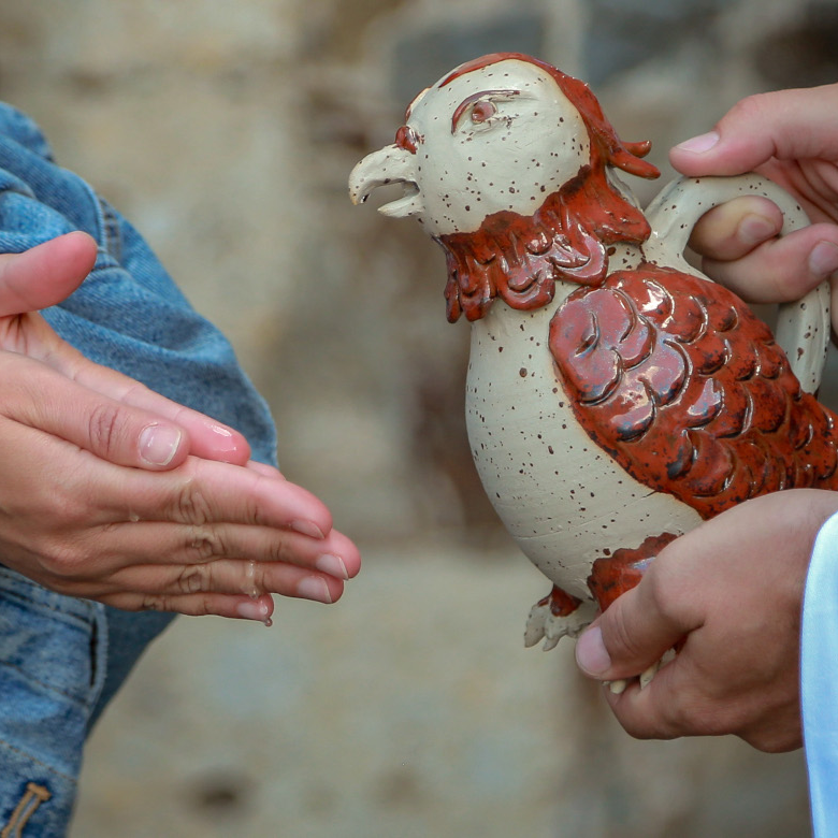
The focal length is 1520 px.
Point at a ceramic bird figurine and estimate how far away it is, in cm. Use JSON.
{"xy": [603, 334], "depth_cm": 48.4}
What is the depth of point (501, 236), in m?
0.492
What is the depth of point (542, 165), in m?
0.484
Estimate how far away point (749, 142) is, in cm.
53.1
